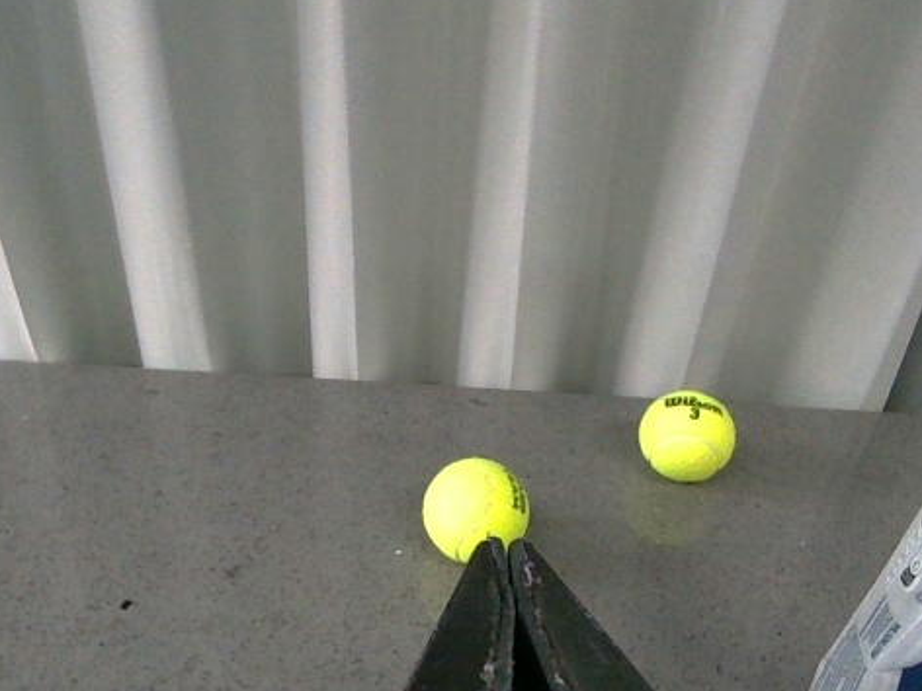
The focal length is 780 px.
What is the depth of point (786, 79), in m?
0.563
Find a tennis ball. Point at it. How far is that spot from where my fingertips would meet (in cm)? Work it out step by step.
Where the fingertips would meet: pixel (489, 572), depth: about 10.2 cm
Tennis ball: pixel (475, 502), depth: about 46.7 cm
Forward = object depth - fingertip depth = 46.7 - 10.2 = 36.5 cm
Right of the fingertips: about 2.4 cm
Down from the fingertips: about 3.5 cm
Straight-line distance = sqrt(forward^2 + right^2 + down^2) = sqrt(36.5^2 + 2.4^2 + 3.5^2) = 36.7 cm
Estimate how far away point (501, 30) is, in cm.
54.6
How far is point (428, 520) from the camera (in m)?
0.484
